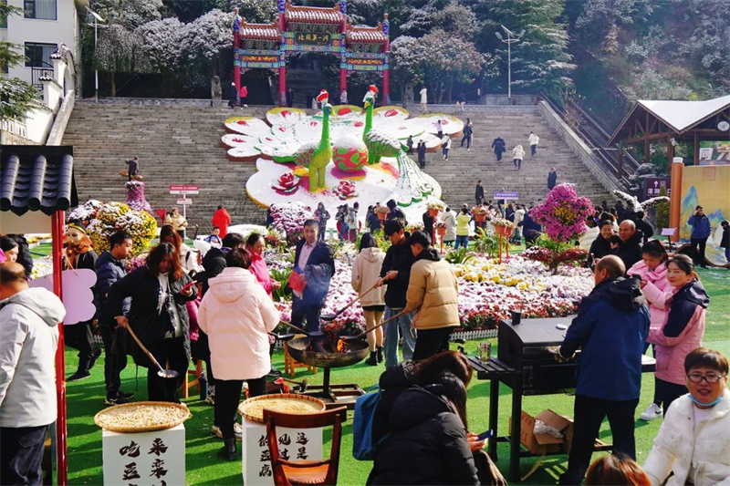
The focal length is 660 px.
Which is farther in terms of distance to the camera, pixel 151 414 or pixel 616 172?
pixel 616 172

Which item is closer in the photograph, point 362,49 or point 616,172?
point 616,172

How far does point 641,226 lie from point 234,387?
24.0 feet

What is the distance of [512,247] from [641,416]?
11899 millimetres

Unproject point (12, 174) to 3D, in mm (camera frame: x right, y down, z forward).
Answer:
(-2214, -430, 4156)

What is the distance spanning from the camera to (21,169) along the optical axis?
14.2 ft

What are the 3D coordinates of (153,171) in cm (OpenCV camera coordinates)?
(-758, -255, 2375)

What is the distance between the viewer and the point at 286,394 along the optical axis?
15.6 ft

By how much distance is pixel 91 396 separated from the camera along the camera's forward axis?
21.1 ft

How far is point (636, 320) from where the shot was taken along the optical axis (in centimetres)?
423

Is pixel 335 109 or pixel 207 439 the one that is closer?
pixel 207 439

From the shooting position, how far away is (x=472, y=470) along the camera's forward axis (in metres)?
2.99

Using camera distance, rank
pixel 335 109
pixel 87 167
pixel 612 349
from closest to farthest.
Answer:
pixel 612 349 → pixel 87 167 → pixel 335 109

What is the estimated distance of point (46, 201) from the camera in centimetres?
412

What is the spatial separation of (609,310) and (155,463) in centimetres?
302

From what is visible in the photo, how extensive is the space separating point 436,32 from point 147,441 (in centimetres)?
3468

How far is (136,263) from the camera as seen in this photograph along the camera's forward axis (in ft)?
30.9

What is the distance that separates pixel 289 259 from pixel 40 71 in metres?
22.6

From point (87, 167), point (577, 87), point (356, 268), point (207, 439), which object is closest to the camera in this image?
point (207, 439)

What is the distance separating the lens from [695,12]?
40.1 metres

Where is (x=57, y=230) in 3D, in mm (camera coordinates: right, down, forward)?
(-2033, -84, 4371)

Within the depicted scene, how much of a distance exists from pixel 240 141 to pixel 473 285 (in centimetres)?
1720

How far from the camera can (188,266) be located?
729 cm
